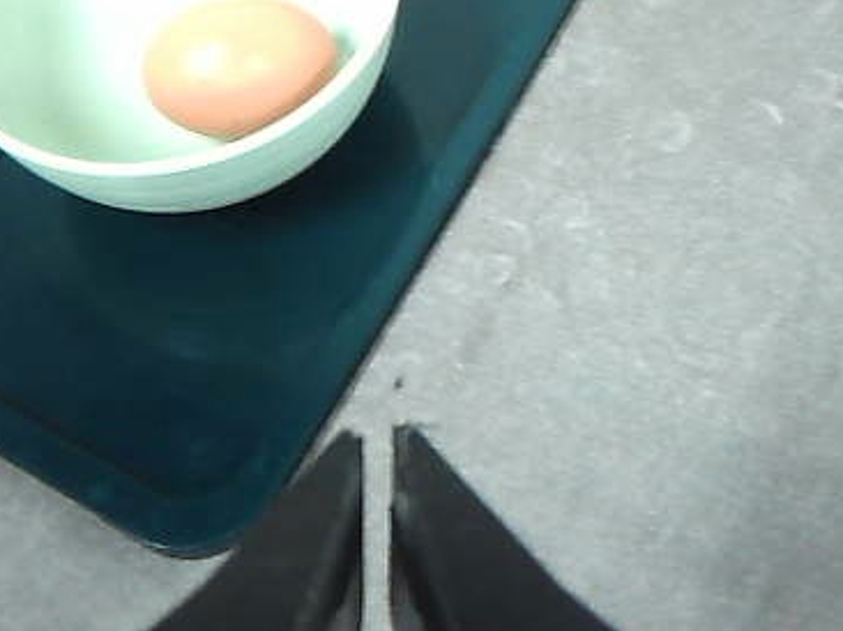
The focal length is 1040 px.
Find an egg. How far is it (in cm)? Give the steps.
Pixel: (238, 63)
Endpoints: (158, 109), (314, 15)
Size in pixels = √((314 − 158)² + (109 − 15)²) = 182 px
Real size ≈ 5.4 cm
Distance = focal length × real size ÷ size in pixels = 1040 × 5.4 ÷ 182 = 30.9 cm
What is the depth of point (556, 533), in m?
0.266
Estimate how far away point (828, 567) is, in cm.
25.6
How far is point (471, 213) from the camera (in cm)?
31.8
